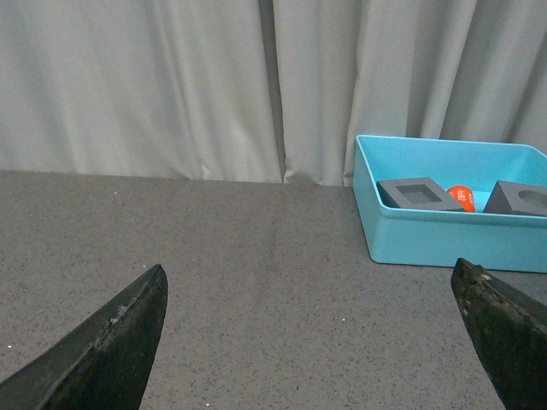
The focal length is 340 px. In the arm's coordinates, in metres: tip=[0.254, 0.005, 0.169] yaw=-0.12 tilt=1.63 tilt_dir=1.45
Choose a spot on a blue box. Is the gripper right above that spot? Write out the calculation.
Blue box: at (405, 237)
Where the gripper would land: below the picture
Gap right in the picture ≈ 0.174 m
Gap up in the picture ≈ 0.308 m
Picture right, in the arm's axes = (cos(yaw), sin(yaw)) = (cos(-0.12), sin(-0.12)) = (0.993, -0.120)
Picture up, in the arm's axes = (-sin(yaw), cos(yaw)) = (0.120, 0.993)
Move = gap right · picture right + gap up · picture up = 0.174 · (0.993, -0.120) + 0.308 · (0.120, 0.993) = (0.210, 0.285) m
Goal = tip + move = (0.254, 0.005) + (0.210, 0.285) = (0.464, 0.290) m
Distance to move = √(0.210² + 0.285²) = 0.354 m
Lined up (within 0.02 m)? 0.354 ≥ 0.02, so no
